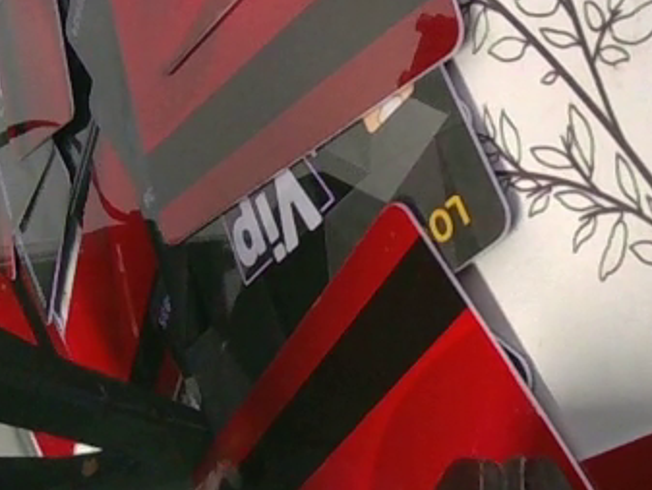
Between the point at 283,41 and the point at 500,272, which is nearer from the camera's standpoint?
the point at 500,272

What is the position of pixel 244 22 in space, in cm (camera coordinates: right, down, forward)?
(-1.2, -3.5, 13.3)

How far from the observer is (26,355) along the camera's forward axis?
16.1cm

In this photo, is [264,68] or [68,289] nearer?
[264,68]

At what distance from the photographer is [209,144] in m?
0.149

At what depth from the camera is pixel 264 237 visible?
0.454 ft

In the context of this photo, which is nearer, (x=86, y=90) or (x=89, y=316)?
(x=86, y=90)

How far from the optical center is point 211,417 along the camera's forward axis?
16.5 cm

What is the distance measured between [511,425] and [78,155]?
138mm

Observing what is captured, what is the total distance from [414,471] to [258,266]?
45 mm

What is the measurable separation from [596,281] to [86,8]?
0.457ft

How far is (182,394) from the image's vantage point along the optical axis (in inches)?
6.86

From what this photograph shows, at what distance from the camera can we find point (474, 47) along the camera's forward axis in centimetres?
9.5

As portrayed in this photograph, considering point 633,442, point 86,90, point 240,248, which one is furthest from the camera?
point 86,90

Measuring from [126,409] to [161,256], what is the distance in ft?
0.100

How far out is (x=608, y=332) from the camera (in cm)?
8.5

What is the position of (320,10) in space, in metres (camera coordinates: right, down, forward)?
(0.000, -0.032, 0.116)

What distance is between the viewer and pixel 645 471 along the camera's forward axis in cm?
8.3

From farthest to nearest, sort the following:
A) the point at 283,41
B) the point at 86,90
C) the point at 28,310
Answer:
1. the point at 28,310
2. the point at 86,90
3. the point at 283,41

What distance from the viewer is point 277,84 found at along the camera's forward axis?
0.420ft

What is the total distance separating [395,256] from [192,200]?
0.191ft

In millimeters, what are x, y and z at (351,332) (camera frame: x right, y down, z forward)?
(4, 12, 121)

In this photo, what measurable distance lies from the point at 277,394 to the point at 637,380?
0.072 metres
